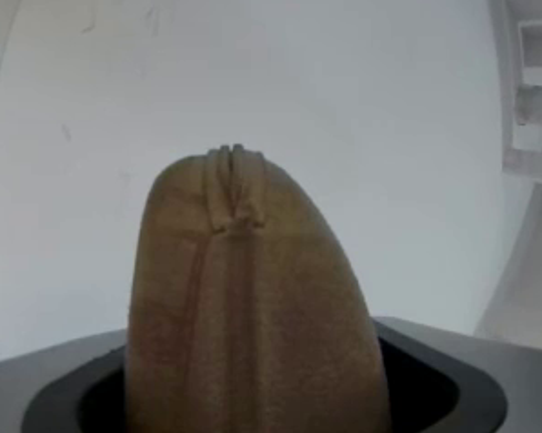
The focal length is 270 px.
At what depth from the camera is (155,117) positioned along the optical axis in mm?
323

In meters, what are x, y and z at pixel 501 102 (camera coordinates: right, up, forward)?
(0.805, 0.378, 0.737)

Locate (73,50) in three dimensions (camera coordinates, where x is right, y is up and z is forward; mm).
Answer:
(-235, 191, 247)

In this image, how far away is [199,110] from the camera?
1.133 ft

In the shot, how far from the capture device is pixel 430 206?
0.67 m

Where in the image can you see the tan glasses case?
(255, 348)

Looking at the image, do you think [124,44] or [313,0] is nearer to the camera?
[124,44]

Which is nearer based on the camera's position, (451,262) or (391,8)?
(391,8)

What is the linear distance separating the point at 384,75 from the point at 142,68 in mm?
431

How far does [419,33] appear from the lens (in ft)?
1.55

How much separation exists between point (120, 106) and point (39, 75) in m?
0.11

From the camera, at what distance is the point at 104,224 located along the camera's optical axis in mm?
337

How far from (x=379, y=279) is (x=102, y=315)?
0.60 metres

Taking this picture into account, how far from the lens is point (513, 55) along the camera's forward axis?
71.5 cm

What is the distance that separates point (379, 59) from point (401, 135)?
0.17 meters

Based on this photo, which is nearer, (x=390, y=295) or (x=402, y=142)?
(x=402, y=142)

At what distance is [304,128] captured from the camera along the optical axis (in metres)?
0.43

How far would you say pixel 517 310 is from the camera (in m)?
1.49
